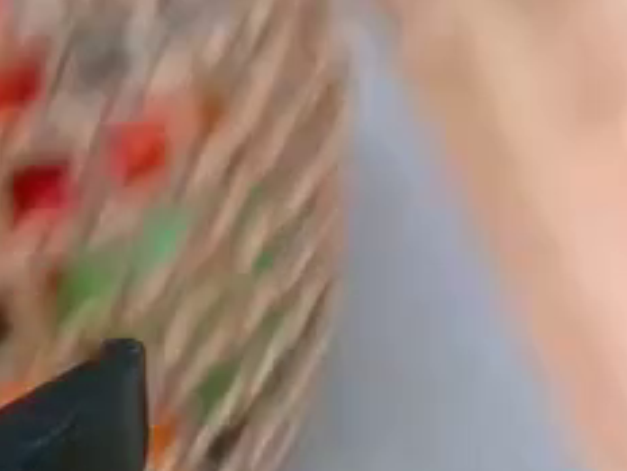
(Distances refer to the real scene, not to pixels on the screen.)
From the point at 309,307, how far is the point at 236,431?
1.61 inches

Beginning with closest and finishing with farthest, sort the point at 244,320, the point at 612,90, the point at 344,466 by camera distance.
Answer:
the point at 244,320
the point at 344,466
the point at 612,90

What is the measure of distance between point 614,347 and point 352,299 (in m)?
0.101

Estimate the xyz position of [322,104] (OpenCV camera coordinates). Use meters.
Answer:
(0.003, -0.037, 0.247)

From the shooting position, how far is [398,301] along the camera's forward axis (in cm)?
33.9

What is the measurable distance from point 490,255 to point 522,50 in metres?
0.124

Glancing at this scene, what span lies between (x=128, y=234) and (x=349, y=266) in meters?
0.158

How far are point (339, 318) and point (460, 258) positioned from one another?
2.18 inches

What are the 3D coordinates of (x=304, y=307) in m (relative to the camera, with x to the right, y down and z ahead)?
(-0.002, 0.021, 0.253)

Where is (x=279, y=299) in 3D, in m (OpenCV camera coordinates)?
(-0.009, 0.018, 0.242)

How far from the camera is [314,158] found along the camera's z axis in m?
0.244

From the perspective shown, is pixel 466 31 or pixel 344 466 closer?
pixel 344 466

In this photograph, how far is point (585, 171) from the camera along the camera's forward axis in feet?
1.219

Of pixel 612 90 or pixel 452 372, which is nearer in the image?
pixel 452 372

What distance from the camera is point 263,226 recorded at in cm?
23.2

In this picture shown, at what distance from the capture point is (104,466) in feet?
0.294

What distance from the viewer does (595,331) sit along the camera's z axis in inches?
12.84

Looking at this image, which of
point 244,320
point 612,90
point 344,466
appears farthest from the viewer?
point 612,90

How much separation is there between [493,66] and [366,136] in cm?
7.5

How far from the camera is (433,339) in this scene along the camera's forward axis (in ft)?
1.078

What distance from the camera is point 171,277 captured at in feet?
0.699

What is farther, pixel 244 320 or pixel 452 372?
pixel 452 372

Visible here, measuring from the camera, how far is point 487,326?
0.330 meters
